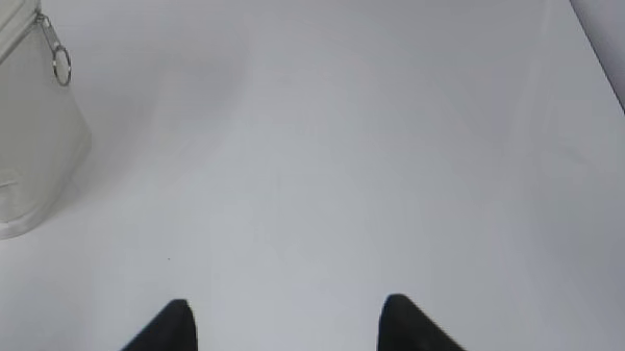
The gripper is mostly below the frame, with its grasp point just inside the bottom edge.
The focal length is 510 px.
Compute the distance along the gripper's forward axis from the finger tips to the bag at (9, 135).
259 mm
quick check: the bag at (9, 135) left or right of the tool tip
left
